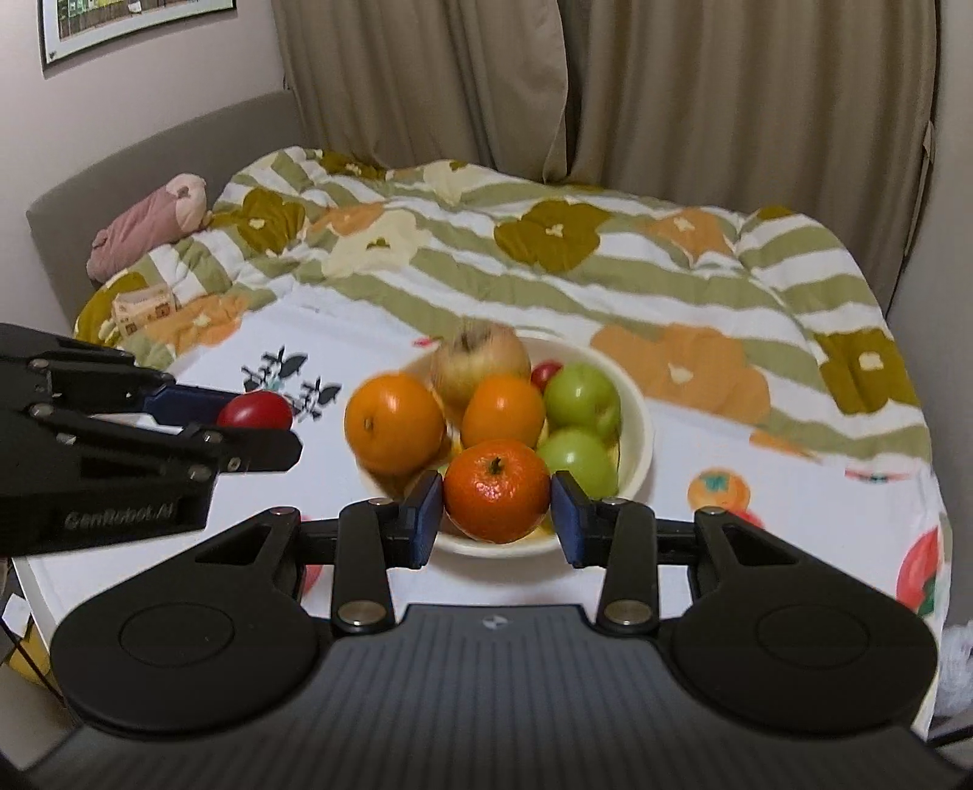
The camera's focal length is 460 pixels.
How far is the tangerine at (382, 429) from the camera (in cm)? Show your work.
Actual size ≈ 5.8 cm
Edge pixels: (351, 448), (435, 399)
Size in pixels = sqrt((435 - 351)^2 + (448 - 399)^2) = 97 px
Distance from the camera = focal length * actual size / size in pixels = 460 * 5.8 / 97 = 27.5 cm
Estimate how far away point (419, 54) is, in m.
1.165
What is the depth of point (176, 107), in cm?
103.8
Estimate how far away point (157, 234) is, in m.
0.906
